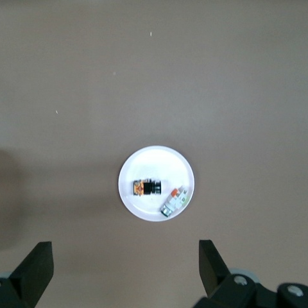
How far is the switch at [147, 188] displaced sideways from the gripper fingers? In mm, please. A rough figure will do. Reply in plain English. -> 27 mm right, roughly.
How far forward until the jaws are level with the switch at [147, 188]? In mm, please. A rough figure will do. Reply in plain English. -> 425 mm ahead.
